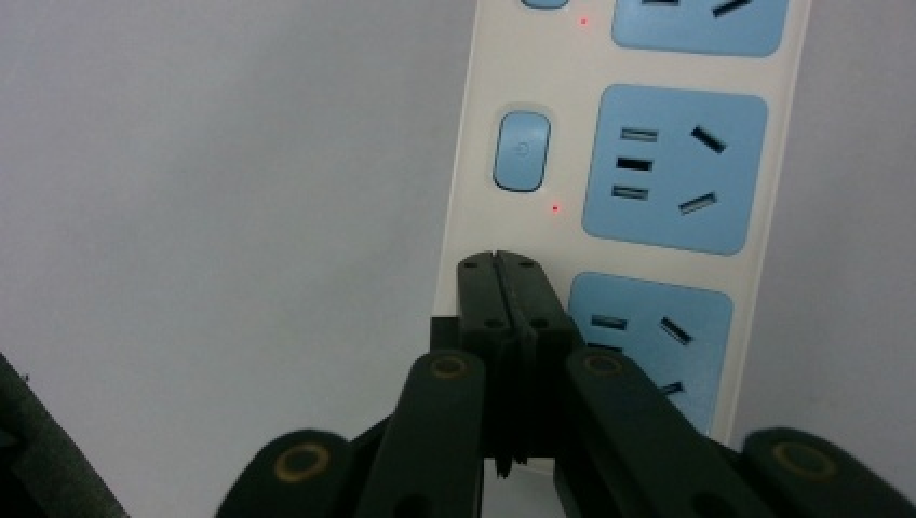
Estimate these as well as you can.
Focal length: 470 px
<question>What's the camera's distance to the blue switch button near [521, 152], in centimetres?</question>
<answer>10.9 centimetres</answer>
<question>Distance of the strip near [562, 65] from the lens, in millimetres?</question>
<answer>106 millimetres</answer>
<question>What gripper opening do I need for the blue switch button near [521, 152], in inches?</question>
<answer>0.4 inches</answer>
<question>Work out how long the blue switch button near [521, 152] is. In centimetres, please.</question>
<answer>1.9 centimetres</answer>
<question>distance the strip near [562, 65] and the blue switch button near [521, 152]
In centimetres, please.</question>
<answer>2.1 centimetres</answer>
